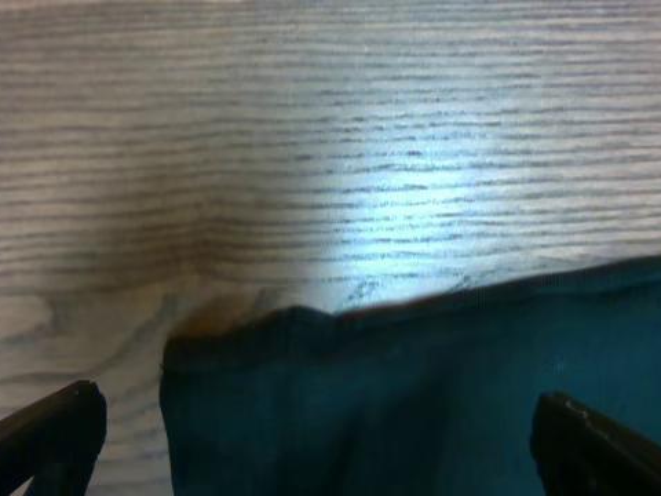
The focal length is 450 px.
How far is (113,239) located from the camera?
139 mm

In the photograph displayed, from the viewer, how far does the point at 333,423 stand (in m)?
0.144

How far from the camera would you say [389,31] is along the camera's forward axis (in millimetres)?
143

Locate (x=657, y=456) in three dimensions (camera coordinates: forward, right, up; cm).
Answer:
(6.6, 4.8, -3.1)

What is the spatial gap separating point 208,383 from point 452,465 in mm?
84

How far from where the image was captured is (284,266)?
0.467 feet

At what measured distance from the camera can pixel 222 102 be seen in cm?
14.0

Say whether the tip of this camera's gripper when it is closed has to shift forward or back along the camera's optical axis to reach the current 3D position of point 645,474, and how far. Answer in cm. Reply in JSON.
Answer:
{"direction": "back", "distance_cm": 3.1}

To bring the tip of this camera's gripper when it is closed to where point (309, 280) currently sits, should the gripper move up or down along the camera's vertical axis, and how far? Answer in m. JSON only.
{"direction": "up", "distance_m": 0.024}

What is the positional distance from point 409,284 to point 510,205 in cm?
4.2

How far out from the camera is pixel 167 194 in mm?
140

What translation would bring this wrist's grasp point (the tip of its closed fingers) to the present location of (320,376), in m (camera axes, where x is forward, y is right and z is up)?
(0.048, -0.001, -0.007)

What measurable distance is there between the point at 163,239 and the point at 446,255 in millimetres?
91

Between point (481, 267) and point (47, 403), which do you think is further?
point (481, 267)

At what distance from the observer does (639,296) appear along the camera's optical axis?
149 mm

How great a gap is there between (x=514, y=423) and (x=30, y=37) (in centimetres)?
19.8

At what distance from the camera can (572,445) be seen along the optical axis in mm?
82

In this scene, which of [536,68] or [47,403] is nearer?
[47,403]

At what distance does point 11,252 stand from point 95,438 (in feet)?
0.256

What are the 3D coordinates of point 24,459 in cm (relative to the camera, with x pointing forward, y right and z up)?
(7.0, -4.9, -3.4)

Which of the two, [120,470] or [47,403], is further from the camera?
[120,470]

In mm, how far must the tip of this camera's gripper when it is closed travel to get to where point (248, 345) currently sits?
53

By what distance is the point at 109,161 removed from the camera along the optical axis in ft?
0.455

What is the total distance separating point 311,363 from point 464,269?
0.058 meters

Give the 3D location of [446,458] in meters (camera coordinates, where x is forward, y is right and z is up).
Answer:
(0.147, 0.038, -0.069)
